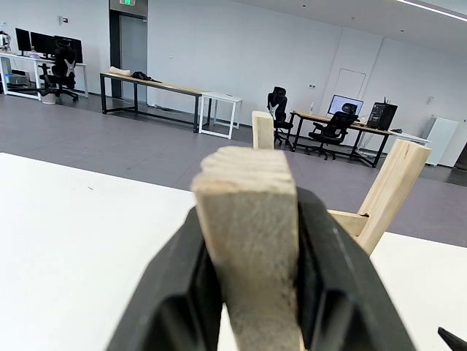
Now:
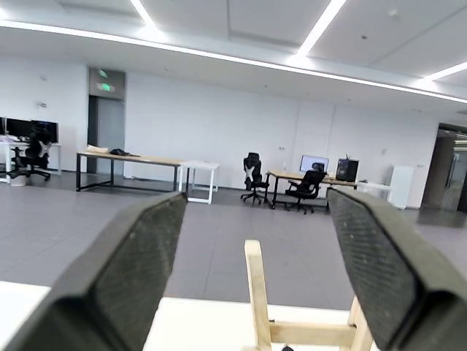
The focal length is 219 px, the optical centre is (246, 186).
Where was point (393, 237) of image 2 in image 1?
on the gripper
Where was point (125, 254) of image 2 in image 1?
on the gripper
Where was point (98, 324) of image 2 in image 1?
on the gripper
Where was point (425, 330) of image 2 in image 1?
on the gripper
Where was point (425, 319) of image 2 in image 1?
on the gripper
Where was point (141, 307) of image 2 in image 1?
on the gripper
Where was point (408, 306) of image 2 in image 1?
on the gripper
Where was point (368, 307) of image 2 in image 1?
on the gripper
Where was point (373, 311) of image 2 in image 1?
on the gripper
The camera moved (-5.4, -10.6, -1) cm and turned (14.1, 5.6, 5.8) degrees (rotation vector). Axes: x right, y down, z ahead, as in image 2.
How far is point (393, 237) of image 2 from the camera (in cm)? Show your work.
Same point in image 1: it moves with the camera, so can't triangulate
Depth ≈ 6.0 cm
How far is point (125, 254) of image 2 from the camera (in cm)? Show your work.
Same point in image 1: it moves with the camera, so can't triangulate
Depth ≈ 5.8 cm
